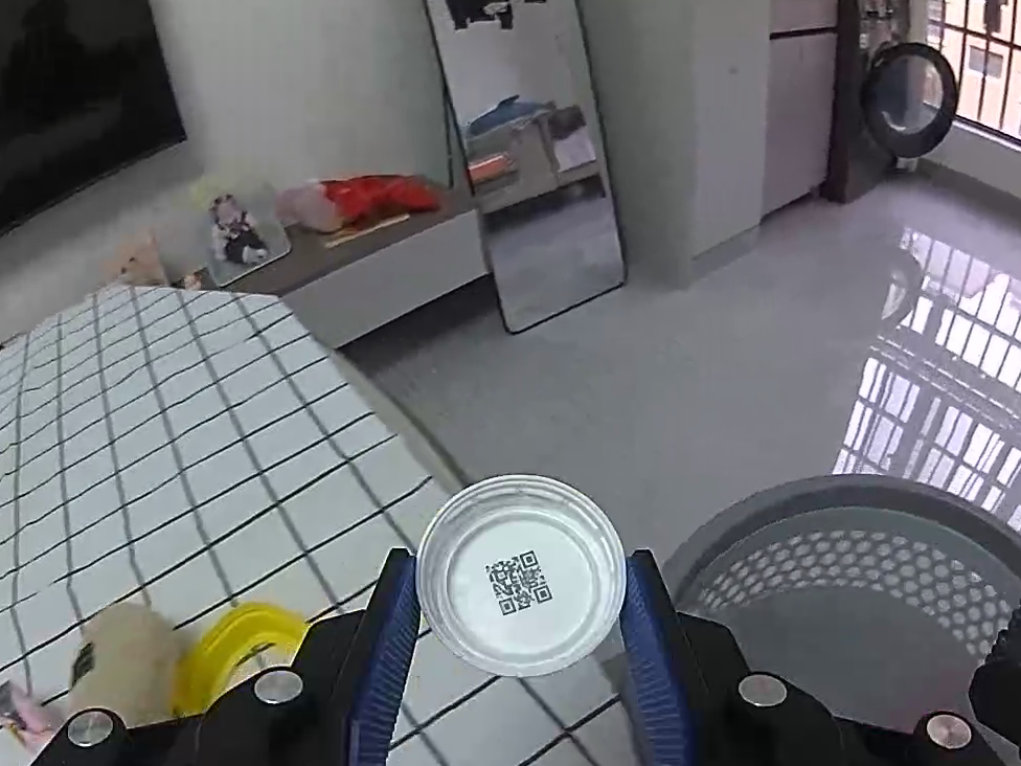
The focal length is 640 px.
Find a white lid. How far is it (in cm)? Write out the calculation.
Position in the image: (522, 562)
Edges: (520, 475), (520, 675)
Size in pixels = 675 - 475 = 200 px
Physical size ≈ 4.2 cm
Depth = focal length × physical size / size in pixels = 640 × 4.2 / 200 = 13.4 cm
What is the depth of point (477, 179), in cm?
149.3
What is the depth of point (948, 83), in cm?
180.5
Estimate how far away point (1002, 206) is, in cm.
208.0
